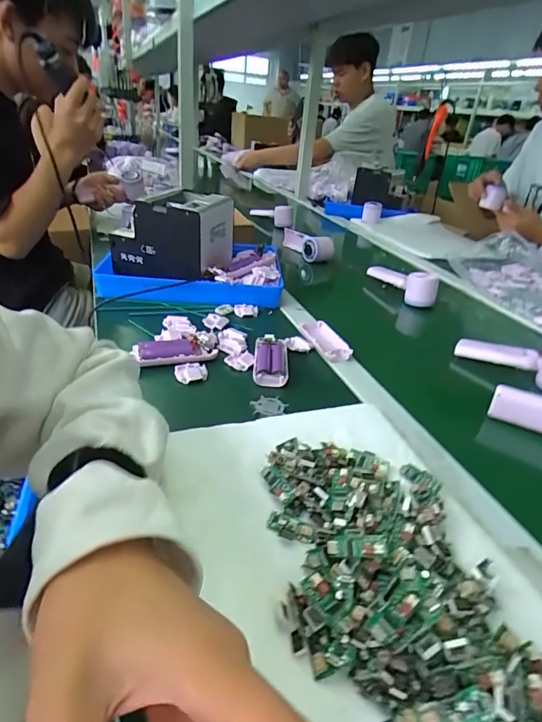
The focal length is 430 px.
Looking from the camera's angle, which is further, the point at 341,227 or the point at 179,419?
the point at 341,227

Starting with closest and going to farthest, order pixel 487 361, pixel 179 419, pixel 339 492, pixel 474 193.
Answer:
pixel 339 492 < pixel 179 419 < pixel 487 361 < pixel 474 193

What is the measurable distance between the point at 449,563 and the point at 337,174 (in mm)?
1512

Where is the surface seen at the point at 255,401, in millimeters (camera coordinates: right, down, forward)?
(-18, 47, 497)

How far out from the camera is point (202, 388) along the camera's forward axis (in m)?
0.519

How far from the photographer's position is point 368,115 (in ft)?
6.067

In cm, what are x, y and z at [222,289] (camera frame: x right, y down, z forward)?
(-8.0, -11.8, 71.1)

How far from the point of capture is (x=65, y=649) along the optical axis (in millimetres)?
163

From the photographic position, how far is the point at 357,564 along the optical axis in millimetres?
298

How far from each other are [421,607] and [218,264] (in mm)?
623

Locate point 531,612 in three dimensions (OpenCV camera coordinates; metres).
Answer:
(0.182, 0.177, 0.302)

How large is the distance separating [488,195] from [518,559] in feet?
3.405

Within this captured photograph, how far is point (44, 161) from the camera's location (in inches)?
30.09

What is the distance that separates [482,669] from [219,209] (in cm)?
67.8

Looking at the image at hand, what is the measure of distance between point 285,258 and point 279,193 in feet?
2.731

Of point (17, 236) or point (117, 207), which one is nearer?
point (17, 236)

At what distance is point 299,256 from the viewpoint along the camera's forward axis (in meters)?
1.053

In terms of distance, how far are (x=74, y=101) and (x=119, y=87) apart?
1986 millimetres

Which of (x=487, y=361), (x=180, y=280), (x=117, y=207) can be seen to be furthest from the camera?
(x=117, y=207)

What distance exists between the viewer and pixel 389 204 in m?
1.443

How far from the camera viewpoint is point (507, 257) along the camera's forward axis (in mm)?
1006

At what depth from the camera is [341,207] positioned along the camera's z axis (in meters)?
1.473

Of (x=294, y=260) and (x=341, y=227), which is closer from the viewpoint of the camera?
(x=294, y=260)
